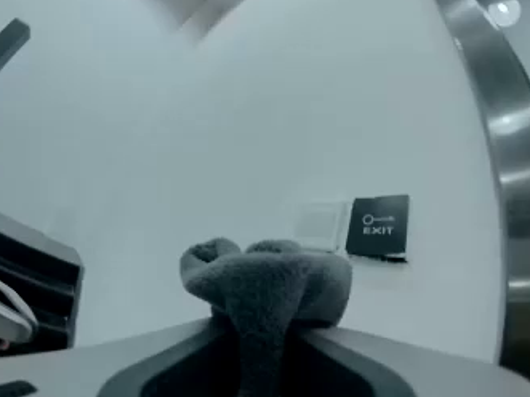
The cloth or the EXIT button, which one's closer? the cloth
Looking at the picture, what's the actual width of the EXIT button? roughly 7.7 centimetres
